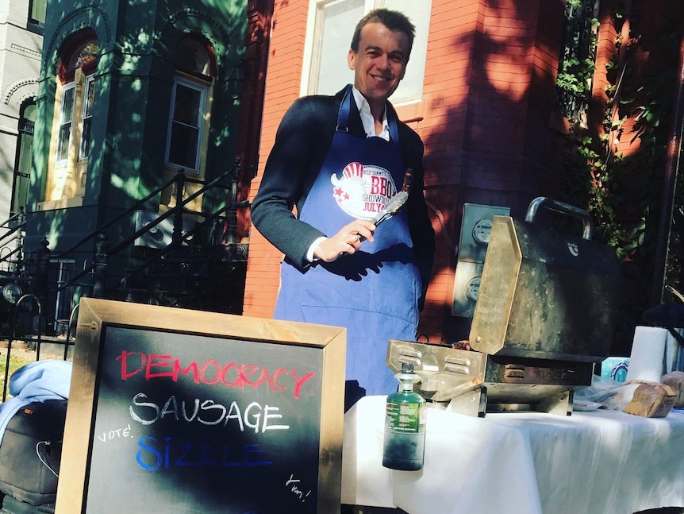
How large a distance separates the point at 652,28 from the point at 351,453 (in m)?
6.33

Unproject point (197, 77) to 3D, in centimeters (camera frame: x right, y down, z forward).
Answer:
(-273, -338, 1290)

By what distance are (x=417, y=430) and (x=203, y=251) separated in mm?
8631

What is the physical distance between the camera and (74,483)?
168 centimetres

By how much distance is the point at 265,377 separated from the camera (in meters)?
2.03

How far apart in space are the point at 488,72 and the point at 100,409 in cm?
532

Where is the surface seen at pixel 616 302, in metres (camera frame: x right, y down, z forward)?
(0.97, 0.16, 2.41)

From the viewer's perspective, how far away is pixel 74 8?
43.0 ft

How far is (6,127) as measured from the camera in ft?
55.5

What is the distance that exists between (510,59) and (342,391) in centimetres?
496

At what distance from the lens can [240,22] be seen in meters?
13.0

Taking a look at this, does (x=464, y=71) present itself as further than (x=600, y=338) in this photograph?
Yes

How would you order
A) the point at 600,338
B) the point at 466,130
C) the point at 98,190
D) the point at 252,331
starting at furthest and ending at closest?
the point at 98,190 > the point at 466,130 > the point at 600,338 > the point at 252,331

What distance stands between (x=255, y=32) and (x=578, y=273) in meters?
8.96

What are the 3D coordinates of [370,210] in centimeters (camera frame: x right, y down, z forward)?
(11, -18, 270)

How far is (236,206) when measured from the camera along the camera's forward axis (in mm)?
9578

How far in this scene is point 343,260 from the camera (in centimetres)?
260

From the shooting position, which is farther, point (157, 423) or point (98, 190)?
point (98, 190)

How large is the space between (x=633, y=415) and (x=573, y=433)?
0.54m

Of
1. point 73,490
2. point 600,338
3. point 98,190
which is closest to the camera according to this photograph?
point 73,490

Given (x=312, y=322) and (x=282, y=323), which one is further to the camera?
(x=312, y=322)

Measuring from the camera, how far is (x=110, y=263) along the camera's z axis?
37.7ft

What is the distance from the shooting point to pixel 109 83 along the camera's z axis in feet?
39.5
